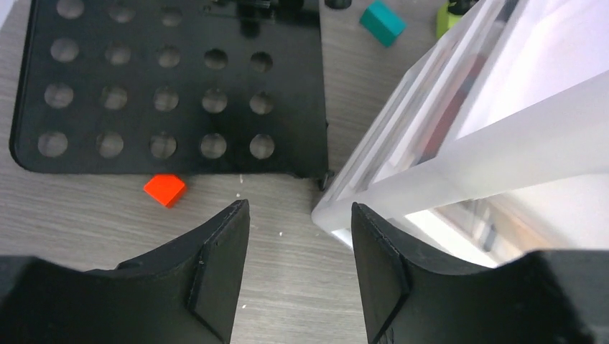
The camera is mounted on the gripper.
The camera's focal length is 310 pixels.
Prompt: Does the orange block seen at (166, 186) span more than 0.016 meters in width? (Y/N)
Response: Y

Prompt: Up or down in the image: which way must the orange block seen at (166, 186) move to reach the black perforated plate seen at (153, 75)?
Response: up

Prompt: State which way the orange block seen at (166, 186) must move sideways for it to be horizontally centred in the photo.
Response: right

